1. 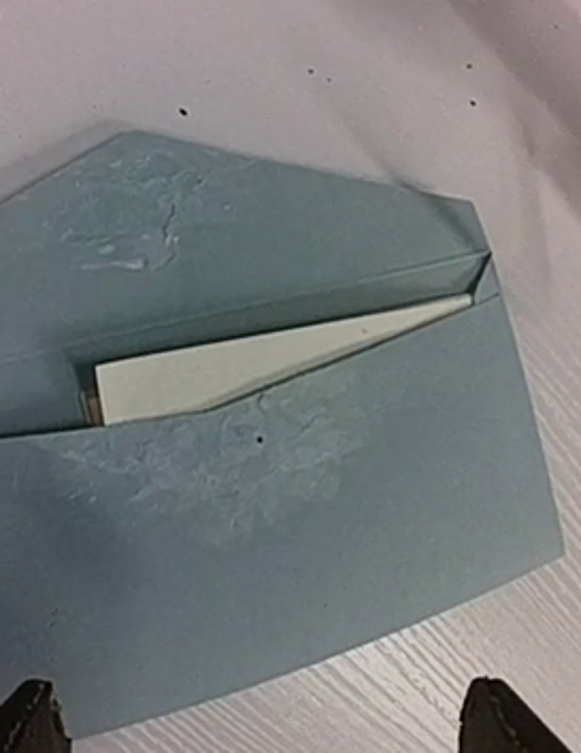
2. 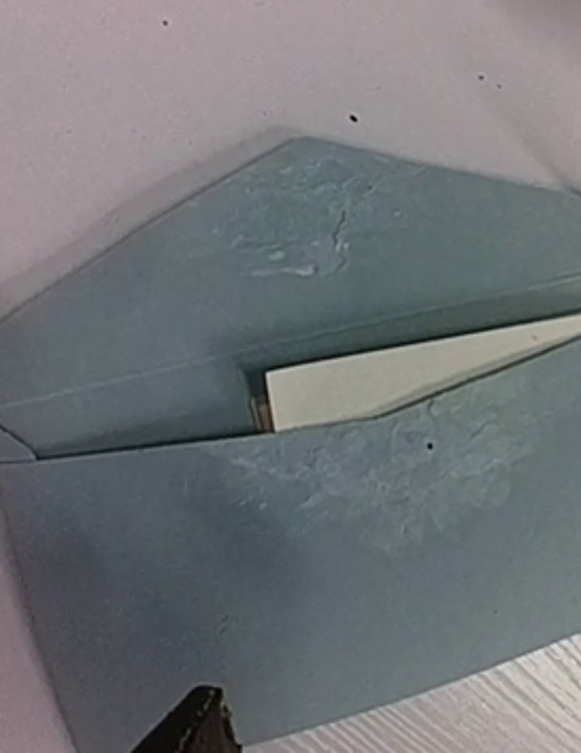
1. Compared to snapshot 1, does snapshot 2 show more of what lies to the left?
yes
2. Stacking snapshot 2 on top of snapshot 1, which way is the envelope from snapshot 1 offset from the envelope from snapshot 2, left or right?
left
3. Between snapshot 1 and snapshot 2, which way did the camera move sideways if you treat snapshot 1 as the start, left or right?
left
